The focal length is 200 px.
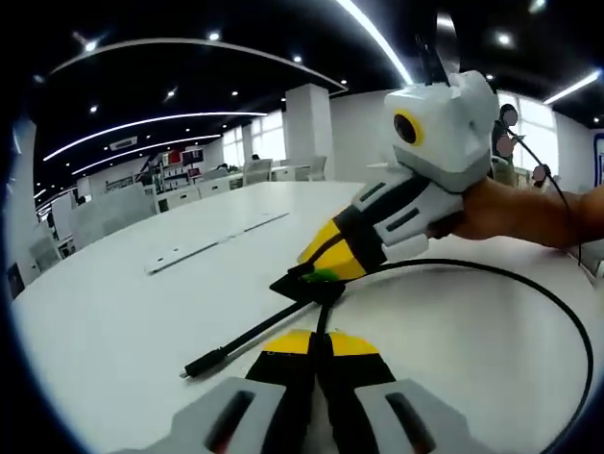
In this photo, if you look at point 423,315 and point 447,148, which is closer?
point 447,148

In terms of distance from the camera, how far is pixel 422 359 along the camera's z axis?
0.088 meters

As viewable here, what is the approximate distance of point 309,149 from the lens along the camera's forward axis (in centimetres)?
419.5

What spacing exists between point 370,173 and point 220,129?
5.331 m

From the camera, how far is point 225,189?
2.365 meters

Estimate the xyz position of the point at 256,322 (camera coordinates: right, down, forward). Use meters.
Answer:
(-0.036, 0.074, 0.142)

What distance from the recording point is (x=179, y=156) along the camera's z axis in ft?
18.797

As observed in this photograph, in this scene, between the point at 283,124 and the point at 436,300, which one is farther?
the point at 283,124

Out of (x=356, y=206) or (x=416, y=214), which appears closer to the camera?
(x=416, y=214)

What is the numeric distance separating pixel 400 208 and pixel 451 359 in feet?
0.380

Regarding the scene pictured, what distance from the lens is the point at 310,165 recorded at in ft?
11.566

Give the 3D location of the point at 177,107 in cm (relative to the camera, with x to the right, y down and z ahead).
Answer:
(-311.6, -294.4, 362.5)

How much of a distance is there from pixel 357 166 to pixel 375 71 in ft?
8.611

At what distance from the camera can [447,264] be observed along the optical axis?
17.1 cm

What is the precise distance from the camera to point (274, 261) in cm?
23.7

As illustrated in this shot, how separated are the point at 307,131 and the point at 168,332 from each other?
449.5 centimetres

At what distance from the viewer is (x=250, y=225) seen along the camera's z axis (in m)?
0.376
